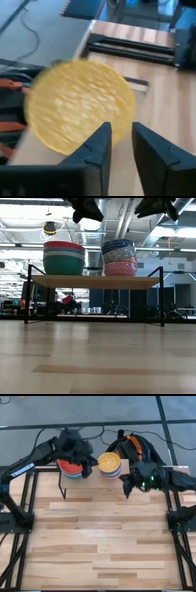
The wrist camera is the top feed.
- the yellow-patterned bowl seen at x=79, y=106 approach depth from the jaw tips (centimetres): 10
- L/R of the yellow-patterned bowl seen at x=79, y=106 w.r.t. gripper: left
